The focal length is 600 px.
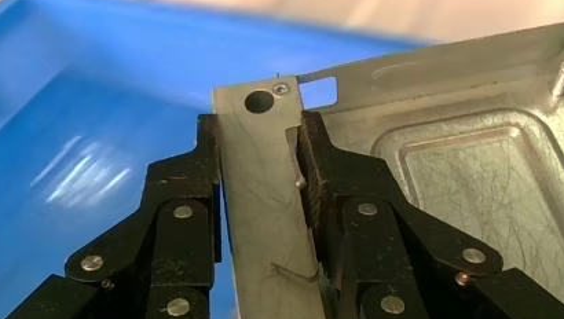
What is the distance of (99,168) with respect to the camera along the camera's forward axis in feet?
1.164

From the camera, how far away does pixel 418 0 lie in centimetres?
45.1

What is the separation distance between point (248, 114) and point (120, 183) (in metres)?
0.200

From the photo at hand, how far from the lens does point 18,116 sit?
39.1cm

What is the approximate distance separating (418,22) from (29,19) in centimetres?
27.1

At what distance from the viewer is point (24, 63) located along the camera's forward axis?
1.271 ft

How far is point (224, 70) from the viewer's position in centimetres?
35.3

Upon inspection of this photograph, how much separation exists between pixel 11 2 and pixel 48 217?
14.5 cm

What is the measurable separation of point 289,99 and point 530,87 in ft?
0.250

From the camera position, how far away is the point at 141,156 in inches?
14.09

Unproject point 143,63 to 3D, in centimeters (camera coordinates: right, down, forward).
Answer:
(-8.9, -6.2, 37.6)

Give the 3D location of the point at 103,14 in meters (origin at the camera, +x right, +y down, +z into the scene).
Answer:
(-0.110, -0.090, 0.356)

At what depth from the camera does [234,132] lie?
16.4cm

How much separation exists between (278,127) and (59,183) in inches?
9.05

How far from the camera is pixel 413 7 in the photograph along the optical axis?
0.448 meters

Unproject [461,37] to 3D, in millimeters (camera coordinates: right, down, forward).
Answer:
(120, -83, 416)

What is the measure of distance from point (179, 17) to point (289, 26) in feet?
0.215

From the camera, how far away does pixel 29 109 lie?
394mm
